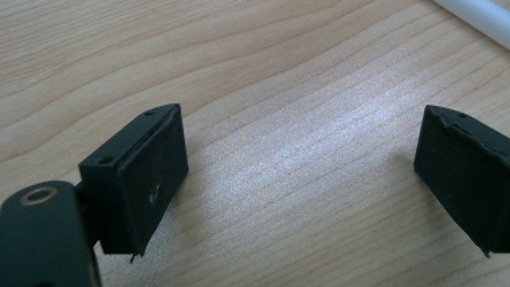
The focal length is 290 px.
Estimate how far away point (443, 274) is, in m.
0.09
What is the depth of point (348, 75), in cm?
12.0
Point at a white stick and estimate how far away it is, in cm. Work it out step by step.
Pixel: (507, 28)
Endpoints: (474, 26), (491, 0)
Span in pixels = sqrt((491 - 474)**2 + (26 - 0)**2) = 31 px
Physical span ~ 1.3 cm
Depth = focal length * physical span / span in pixels = 290 * 1.3 / 31 = 12.2 cm
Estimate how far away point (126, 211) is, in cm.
6.5
